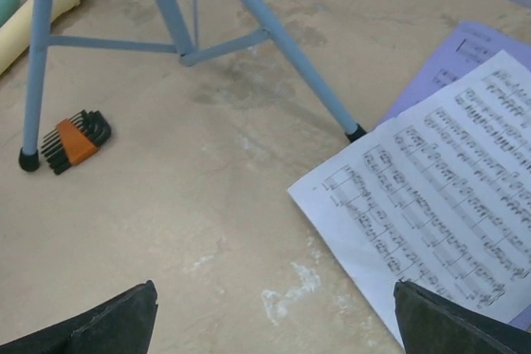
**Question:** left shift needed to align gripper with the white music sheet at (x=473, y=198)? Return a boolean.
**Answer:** false

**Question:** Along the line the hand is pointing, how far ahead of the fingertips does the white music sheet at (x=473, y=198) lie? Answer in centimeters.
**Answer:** Still 19.9 centimetres.

